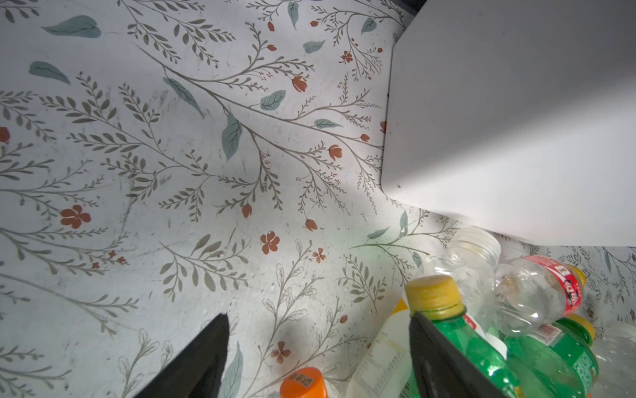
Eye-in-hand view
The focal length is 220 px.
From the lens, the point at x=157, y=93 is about 17.9 cm away.
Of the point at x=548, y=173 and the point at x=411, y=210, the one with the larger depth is the point at x=411, y=210.
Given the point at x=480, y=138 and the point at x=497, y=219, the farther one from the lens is the point at x=497, y=219.
